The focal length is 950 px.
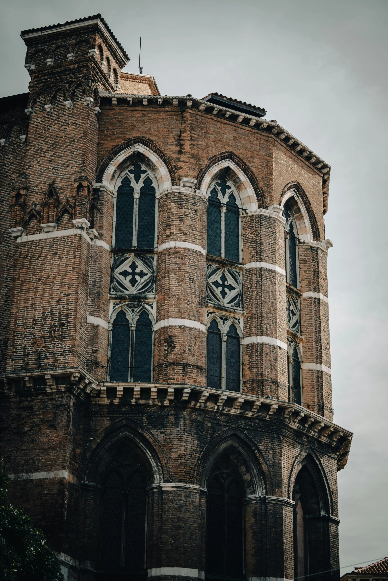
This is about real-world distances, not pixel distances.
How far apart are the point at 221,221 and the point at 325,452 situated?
8.32 meters

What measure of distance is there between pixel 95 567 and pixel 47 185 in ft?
38.8

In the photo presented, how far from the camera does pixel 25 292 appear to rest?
28.8 m

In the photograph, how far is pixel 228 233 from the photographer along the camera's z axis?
31.7 meters

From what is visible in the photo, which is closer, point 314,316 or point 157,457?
point 157,457

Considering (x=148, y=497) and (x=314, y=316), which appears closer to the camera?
(x=148, y=497)

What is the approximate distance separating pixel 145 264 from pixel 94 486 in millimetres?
7308

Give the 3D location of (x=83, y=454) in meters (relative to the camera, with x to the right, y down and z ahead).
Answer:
(-3.16, 4.70, 27.38)

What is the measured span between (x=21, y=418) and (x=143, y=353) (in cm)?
442

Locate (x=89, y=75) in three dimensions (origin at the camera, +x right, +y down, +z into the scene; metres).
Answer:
(-3.44, -7.10, 31.41)

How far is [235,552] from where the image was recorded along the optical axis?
27.9 meters

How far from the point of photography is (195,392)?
27859mm

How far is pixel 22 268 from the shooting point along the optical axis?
95.8ft

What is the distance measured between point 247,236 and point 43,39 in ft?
31.7

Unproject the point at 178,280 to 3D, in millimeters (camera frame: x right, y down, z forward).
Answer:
(-483, -310, 29531)

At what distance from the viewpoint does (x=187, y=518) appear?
1049 inches

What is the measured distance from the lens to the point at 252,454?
28531 mm

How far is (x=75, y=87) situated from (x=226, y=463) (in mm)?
13134

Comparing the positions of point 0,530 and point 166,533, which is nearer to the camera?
point 0,530

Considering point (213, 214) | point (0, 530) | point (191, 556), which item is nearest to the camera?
point (0, 530)

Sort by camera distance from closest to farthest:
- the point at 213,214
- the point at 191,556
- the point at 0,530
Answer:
the point at 0,530 → the point at 191,556 → the point at 213,214

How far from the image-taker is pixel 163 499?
88.1 feet

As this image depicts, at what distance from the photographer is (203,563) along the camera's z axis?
26.7 meters
